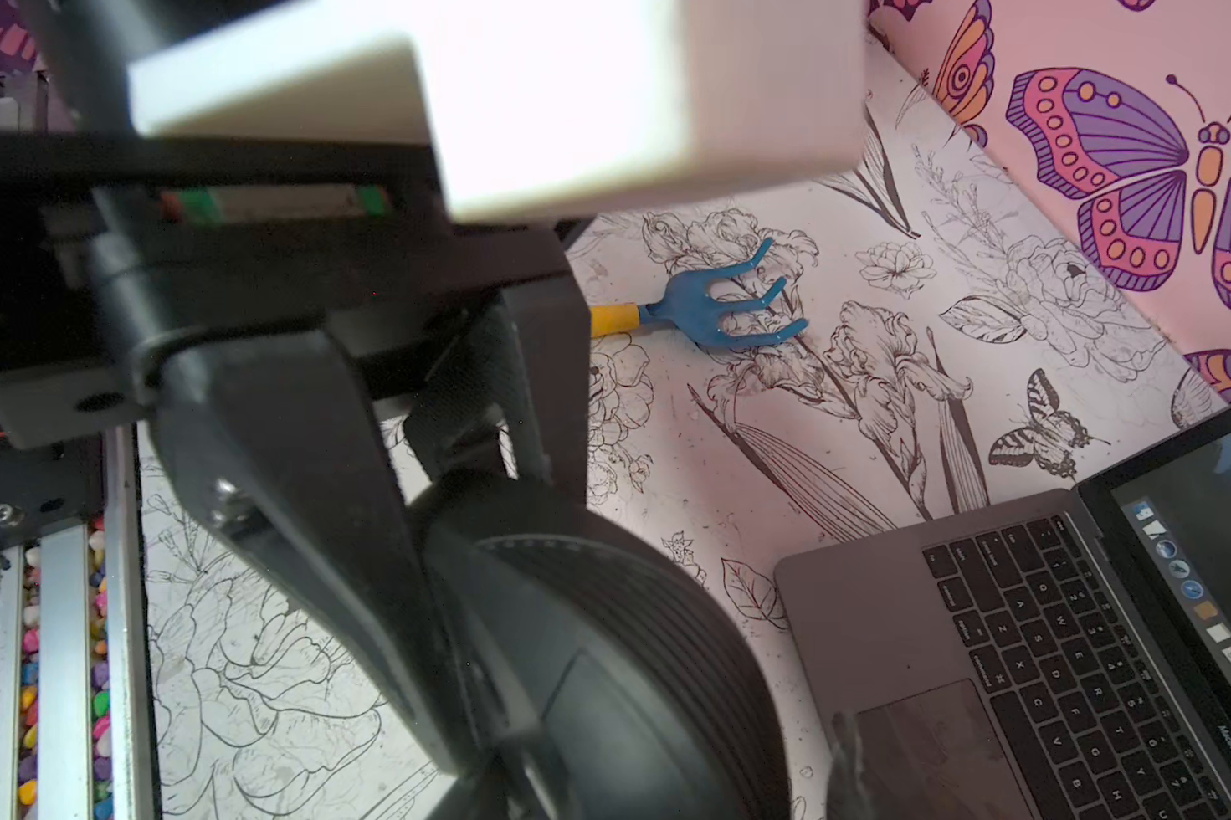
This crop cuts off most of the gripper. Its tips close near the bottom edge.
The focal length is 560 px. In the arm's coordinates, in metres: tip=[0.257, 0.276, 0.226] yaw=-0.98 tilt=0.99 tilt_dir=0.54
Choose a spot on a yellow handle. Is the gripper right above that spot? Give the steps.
Yellow handle: at (616, 318)
Where the gripper would land: (632, 798)
Offset right in the picture: about -0.023 m
Offset up in the picture: about 0.271 m
Picture right, in the arm's axes = (cos(yaw), sin(yaw)) = (cos(-0.98), sin(-0.98)) = (0.557, -0.830)
Picture up, in the arm's axes = (-sin(yaw), cos(yaw)) = (0.830, 0.557)
Move = offset right * picture right + offset up * picture up = -0.023 * (0.557, -0.830) + 0.271 * (0.830, 0.557) = (0.212, 0.170) m
Goal = tip + move = (0.257, 0.276) + (0.212, 0.170) = (0.469, 0.446) m
Length of the move = sqrt(0.212^2 + 0.170^2) = 0.272 m
Lined up (within 0.02 m)? 0.272 >= 0.02, so no
